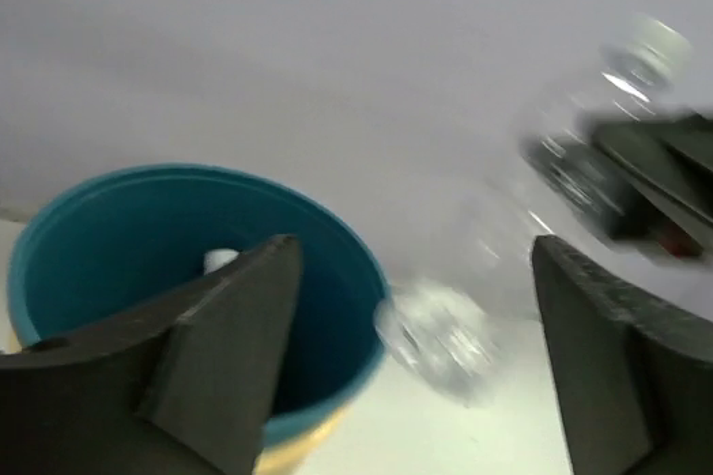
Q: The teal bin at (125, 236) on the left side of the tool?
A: yes
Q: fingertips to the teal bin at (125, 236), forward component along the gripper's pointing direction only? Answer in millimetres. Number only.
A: 149
